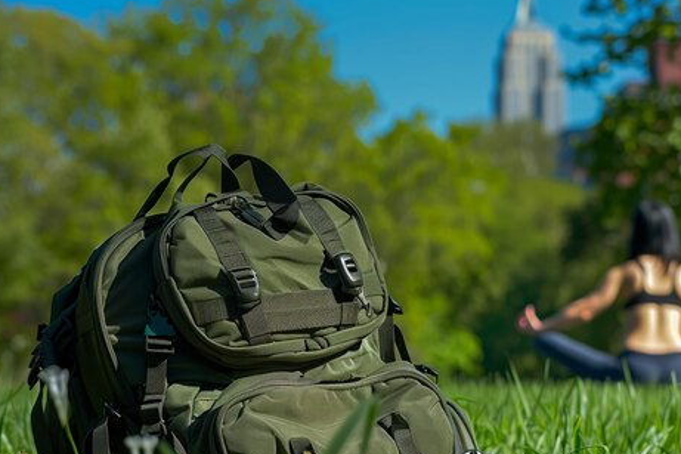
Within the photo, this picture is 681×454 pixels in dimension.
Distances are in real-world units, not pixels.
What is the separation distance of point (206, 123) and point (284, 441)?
28.9m

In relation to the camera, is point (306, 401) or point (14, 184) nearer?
point (306, 401)

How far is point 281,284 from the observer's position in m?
2.48

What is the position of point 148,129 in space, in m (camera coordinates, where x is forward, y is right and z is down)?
(27.22, -4.29, -2.18)

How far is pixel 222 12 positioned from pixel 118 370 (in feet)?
97.2

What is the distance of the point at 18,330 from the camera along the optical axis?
3026 cm

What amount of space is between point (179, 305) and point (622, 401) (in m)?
1.80

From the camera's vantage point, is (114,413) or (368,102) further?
(368,102)

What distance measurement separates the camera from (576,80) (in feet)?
46.4

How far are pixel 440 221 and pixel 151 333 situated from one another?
33526 mm

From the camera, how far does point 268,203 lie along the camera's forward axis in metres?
2.62

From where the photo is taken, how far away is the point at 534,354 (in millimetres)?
38414

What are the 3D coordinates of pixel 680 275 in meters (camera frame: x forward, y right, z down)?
(8.07, 2.28, 0.33)

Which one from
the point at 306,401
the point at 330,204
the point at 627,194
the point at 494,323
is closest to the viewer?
the point at 306,401

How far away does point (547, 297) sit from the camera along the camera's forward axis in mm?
41283

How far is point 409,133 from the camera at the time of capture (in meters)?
34.7

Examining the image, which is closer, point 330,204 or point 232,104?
point 330,204

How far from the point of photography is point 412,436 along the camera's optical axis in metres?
2.27

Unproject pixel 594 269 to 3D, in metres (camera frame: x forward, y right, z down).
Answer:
(38.58, 8.14, 1.37)

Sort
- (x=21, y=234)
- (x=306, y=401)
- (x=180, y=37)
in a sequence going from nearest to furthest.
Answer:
(x=306, y=401) → (x=21, y=234) → (x=180, y=37)

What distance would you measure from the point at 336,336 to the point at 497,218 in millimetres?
50823

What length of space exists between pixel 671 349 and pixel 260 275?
20.0ft

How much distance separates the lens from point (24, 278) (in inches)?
1039
